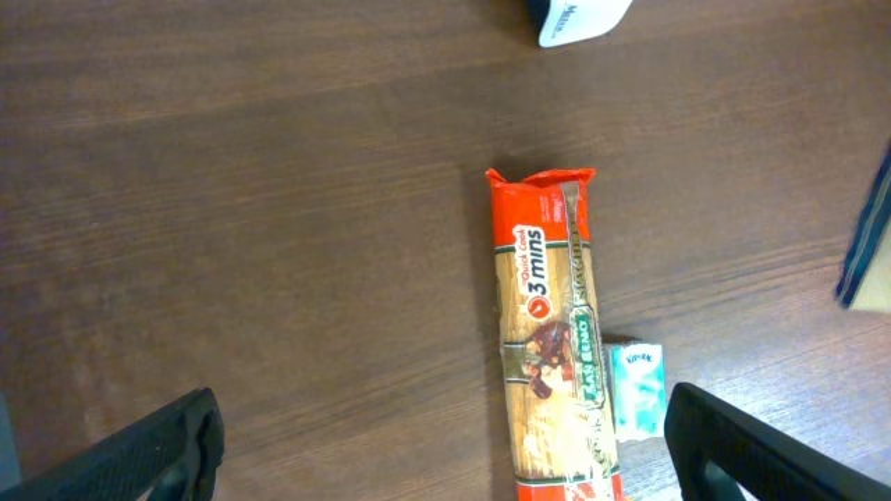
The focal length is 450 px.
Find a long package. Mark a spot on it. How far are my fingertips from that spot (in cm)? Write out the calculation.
Where the fingertips would meet: pixel (442, 411), depth ≈ 9.5 cm
Long package: pixel (552, 350), depth ≈ 35.2 cm
Forward = object depth − fingertip depth = 35.2 − 9.5 = 25.7 cm
Right of the fingertips ≈ 8.3 cm
Down from the fingertips ≈ 4.3 cm
Straight-line distance = √(forward² + right² + down²) = √(25.7² + 8.3² + 4.3²) = 27.3 cm
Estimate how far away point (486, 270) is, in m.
0.39
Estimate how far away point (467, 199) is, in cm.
39.7
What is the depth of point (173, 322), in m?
0.34
